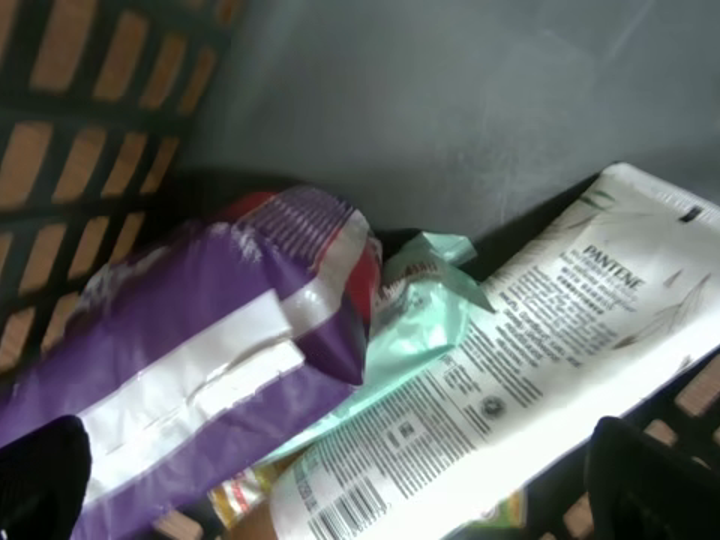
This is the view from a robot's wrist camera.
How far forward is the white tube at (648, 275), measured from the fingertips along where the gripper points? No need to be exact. roughly 3 inches
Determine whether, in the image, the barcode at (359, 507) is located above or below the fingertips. below
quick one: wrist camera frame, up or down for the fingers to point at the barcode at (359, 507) down
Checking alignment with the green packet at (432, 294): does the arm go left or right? right
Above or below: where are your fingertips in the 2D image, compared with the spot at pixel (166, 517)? above
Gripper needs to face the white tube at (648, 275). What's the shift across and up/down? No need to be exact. 4 inches to the right, 0 inches up
